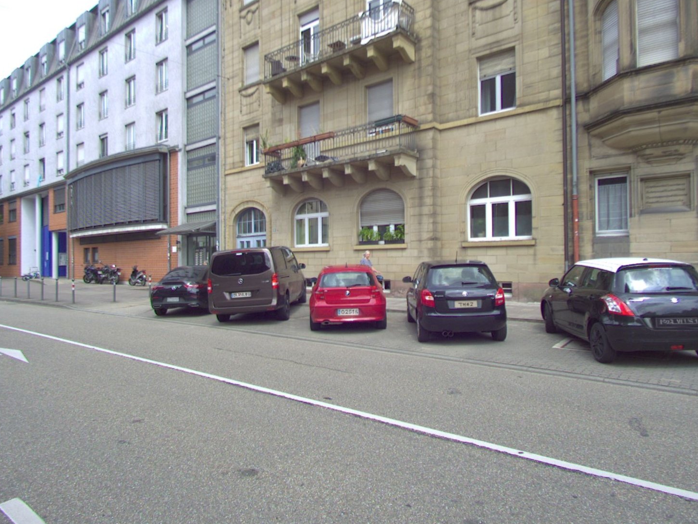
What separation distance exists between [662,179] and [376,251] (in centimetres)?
818

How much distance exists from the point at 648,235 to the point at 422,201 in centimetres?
610

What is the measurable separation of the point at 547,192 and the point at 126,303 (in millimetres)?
15264

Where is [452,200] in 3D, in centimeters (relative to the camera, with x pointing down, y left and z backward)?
(-188, -325, -1522)

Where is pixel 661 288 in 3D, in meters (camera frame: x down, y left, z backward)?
(0.35, -4.33, -6.91)

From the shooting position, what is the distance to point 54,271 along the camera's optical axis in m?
36.1

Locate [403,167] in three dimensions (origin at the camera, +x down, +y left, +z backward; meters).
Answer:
(-2.90, -1.71, -15.15)

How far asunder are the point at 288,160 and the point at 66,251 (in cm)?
2809

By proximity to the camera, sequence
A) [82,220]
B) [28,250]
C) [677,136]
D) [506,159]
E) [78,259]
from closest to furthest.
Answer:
[677,136] → [506,159] → [82,220] → [78,259] → [28,250]

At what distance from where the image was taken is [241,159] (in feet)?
71.1

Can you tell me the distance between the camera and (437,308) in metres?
8.71

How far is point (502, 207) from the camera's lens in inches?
589

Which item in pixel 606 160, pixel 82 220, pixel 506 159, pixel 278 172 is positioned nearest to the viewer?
pixel 606 160

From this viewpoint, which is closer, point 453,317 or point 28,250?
point 453,317

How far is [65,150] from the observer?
34.4 meters

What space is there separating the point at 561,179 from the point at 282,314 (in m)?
8.29

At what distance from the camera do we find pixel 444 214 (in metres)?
15.4

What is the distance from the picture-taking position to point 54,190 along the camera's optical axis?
117 feet

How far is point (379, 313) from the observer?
10.1 metres

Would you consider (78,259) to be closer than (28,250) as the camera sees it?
Yes

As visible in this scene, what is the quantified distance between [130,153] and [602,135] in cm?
2299

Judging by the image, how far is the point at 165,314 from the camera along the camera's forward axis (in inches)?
565

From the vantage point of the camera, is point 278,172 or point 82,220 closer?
point 278,172
